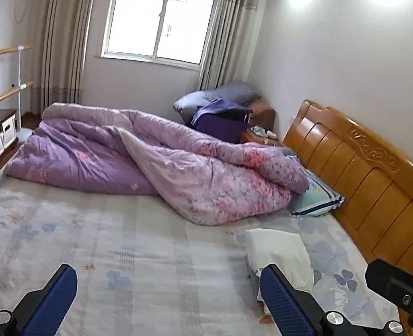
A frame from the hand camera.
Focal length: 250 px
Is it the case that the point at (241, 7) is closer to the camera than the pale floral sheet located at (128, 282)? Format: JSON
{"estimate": false}

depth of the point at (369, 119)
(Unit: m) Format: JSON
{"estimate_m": 1.496}

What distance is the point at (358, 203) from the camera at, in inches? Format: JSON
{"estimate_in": 53.1}

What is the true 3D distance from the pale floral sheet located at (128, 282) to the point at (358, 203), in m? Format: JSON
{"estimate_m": 1.399}

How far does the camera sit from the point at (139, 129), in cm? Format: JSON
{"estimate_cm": 165.0}

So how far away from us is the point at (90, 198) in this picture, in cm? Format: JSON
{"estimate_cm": 102.7}

